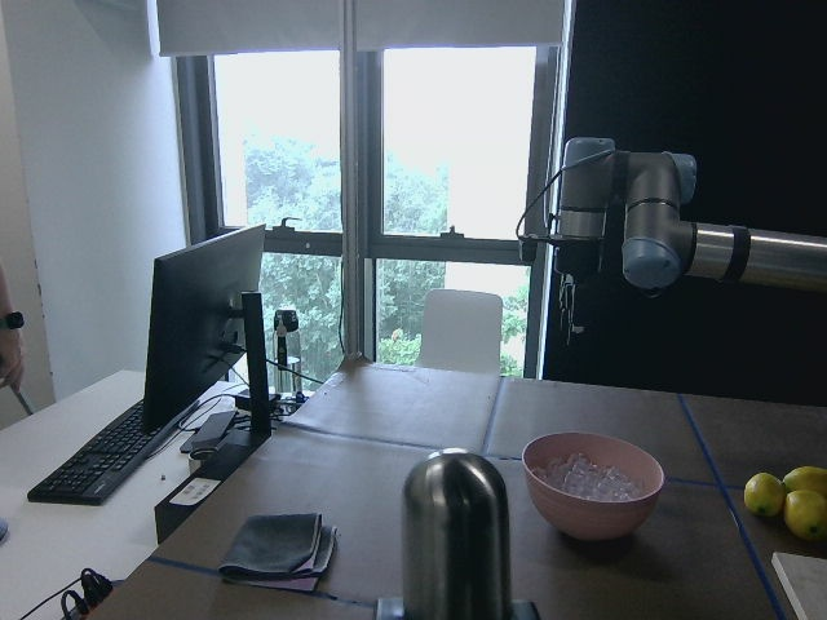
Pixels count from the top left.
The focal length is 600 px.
Input: the pink bowl near (587,519) how wide
[cm] Roughly is fine. Leave out the unit.
Output: 18
